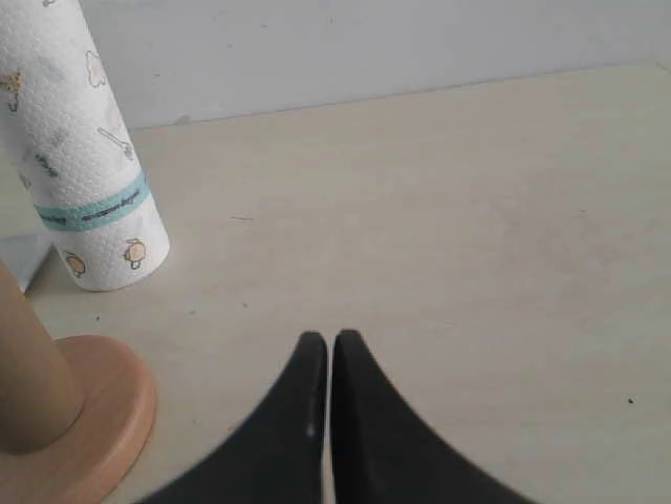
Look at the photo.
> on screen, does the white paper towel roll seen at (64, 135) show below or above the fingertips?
above
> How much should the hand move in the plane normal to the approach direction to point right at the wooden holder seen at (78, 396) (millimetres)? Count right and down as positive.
[-148, 126]
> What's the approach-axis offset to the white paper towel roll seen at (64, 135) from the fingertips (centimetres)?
25.6
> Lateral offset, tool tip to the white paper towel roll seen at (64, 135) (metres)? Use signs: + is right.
-0.180
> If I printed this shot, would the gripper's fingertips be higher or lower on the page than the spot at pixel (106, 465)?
higher
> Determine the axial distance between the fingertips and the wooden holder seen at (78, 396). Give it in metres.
0.154
